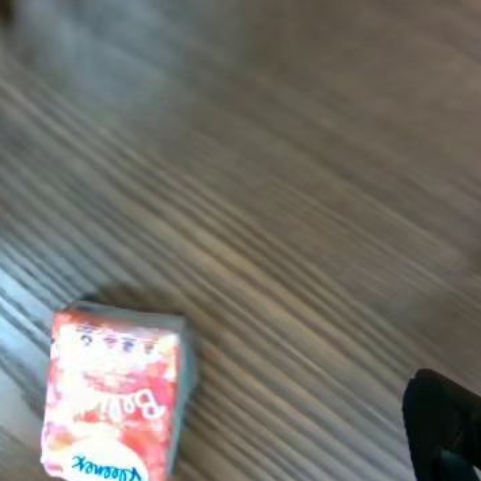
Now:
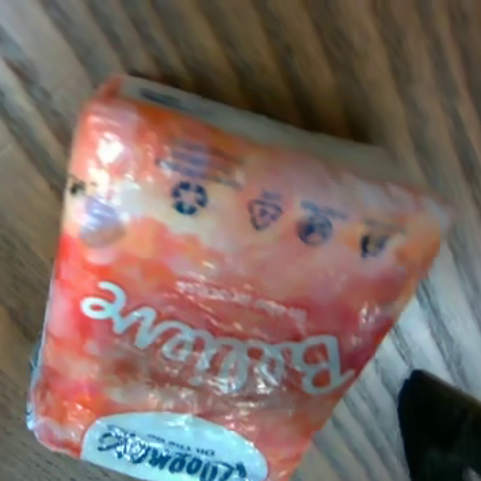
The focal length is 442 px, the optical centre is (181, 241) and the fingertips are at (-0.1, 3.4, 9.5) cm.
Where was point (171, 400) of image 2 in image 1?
[95, 430]
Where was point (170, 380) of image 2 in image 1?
[93, 419]
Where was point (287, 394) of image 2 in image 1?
[139, 420]
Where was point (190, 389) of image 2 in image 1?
[101, 422]
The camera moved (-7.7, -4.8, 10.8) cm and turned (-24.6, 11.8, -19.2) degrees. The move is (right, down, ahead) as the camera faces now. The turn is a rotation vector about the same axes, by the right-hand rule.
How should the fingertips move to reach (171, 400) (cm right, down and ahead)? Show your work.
Same point in image 1: (95, 430)
Lens distortion: small
With the camera's turn undone = (95, 430) rotated by (24.6, -11.8, 19.2) degrees = (-22, 185)
Parallax in y = 185 - 400 = -215 px
Pixels from centre = 185 - 241 = -56 px
Depth = (focal length · move down - pixels from centre · move ahead) / parallax = (442 · (-4.8) - (-56) · 10.8) / (-215) = (-2121.6 - (-604.8)) / (-215) = -1516.8 / (-215) = 7.1 cm
Right of the camera = (x - centre x) · depth / focal length = (171 - 181) · 7.1 / 442 = -0.2 cm
Down from the camera = (y - centre y) · depth / focal length = (400 - 241) · 7.1 / 442 = 2.6 cm
From the fingertips = (right, down, depth) - fingertips = (-0.2, 2.6, 7.1) - (-0.1, 3.4, 9.5) = (-0.1, -0.8, -2.4) cm
Between the fingers? no
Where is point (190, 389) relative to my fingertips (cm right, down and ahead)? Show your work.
Same point in image 1: (101, 422)
Lens distortion: small
With the camera's turn undone = (101, 422) rotated by (24.6, -11.8, 19.2) degrees = (-14, 180)
Parallax in y = 180 - 389 = -209 px
Pixels from centre = 180 - 241 = -61 px
Depth = (focal length · move down - pixels from centre · move ahead) / parallax = (442 · (-4.8) - (-61) · 10.8) / (-209) = (-2121.6 - (-658.8)) / (-209) = -1462.8 / (-209) = 7.0 cm
Right of the camera = (x - centre x) · depth / focal length = (190 - 181) · 7.0 / 442 = 0.1 cm
Down from the camera = (y - centre y) · depth / focal length = (389 - 241) · 7.0 / 442 = 2.3 cm
From the fingertips = (right, down, depth) - fingertips = (0.1, 2.3, 7.0) - (-0.1, 3.4, 9.5) = (0.2, -1.1, -2.5) cm
Between the fingers? no
